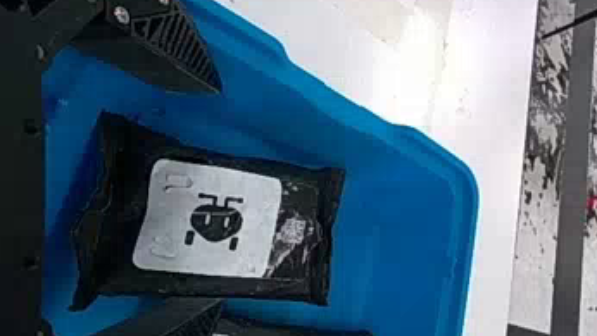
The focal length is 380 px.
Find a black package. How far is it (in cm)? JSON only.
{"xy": [206, 224], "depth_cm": 18.8}
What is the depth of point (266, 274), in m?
0.208
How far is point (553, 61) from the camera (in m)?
2.243
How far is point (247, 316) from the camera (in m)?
0.226
